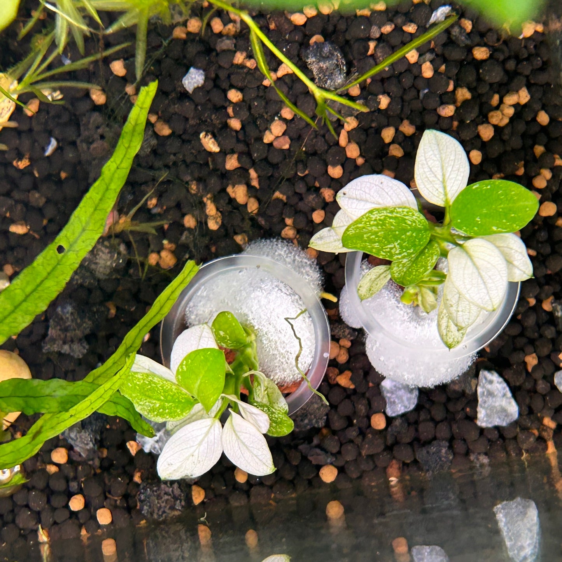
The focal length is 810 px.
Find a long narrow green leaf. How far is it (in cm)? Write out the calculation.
Location: (268, 76)
Opposite edges: (249, 34), (314, 127)
Size in pixels = √((314 − 249)² + (127 − 34)²) = 113 px
Actual size ≈ 3.1 cm
Depth = focal length × actual size ÷ size in pixels = 810 × 3.1 ÷ 113 = 22.2 cm
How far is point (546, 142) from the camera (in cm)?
25.1
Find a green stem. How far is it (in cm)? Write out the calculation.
Location: (403, 50)
Opposite edges: (338, 91), (457, 16)
Size in pixels = √((457 − 338)² + (91 − 16)²) = 141 px
Actual size ≈ 3.8 cm
Depth = focal length × actual size ÷ size in pixels = 810 × 3.8 ÷ 141 = 21.8 cm
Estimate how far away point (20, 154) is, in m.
0.258
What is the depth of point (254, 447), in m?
0.200
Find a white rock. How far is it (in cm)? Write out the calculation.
Location: (494, 401)
Opposite edges: (487, 371), (501, 425)
Size in pixels = √((501 − 487)² + (425 − 371)²) = 56 px
Actual size ≈ 1.8 cm
Depth = focal length × actual size ÷ size in pixels = 810 × 1.8 ÷ 56 = 26.0 cm
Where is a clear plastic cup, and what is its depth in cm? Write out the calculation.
Location: (422, 349)
Opposite edges: (347, 312), (490, 341)
Size in pixels = √((490 − 347)² + (341 − 312)²) = 146 px
Actual size ≈ 4.4 cm
Depth = focal length × actual size ÷ size in pixels = 810 × 4.4 ÷ 146 = 24.4 cm
